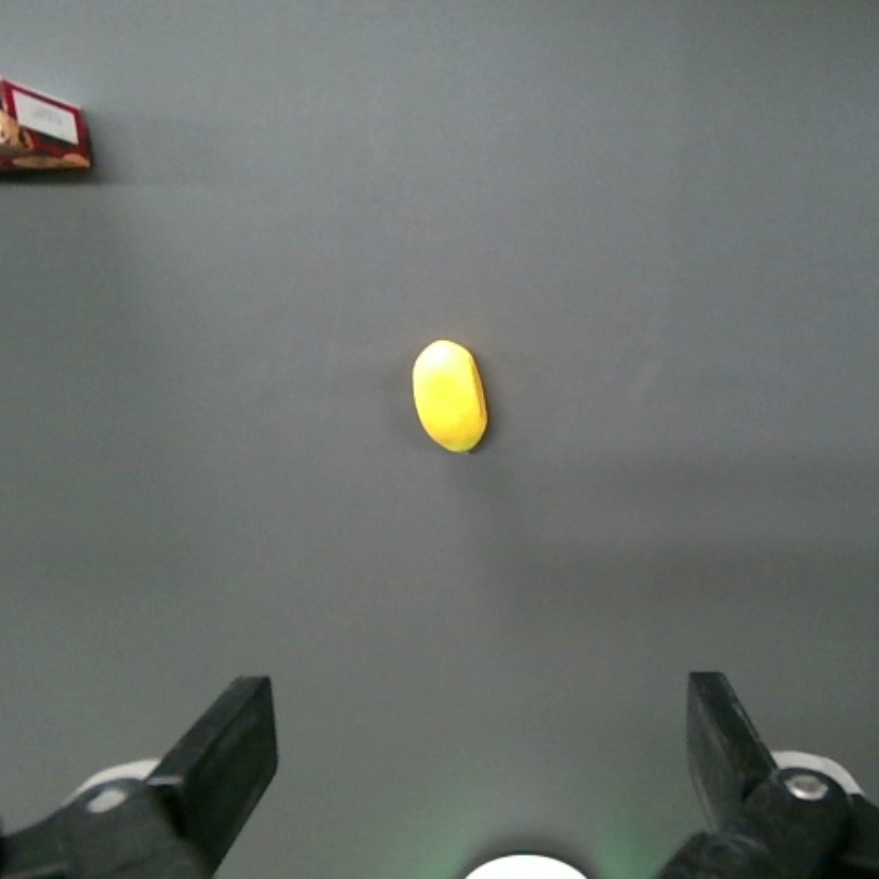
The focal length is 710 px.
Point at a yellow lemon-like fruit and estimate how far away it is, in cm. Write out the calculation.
Position in the image: (445, 383)
Endpoints: (439, 341), (458, 451)
Apparent span = √((458 − 439)² + (451 − 341)²) = 112 px
Real span ≈ 8.4 cm
Depth = focal length × real span / apparent span = 710 × 8.4 / 112 = 53.2 cm
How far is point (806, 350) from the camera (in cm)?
54.2
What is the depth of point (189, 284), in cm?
54.3
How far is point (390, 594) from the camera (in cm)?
60.4
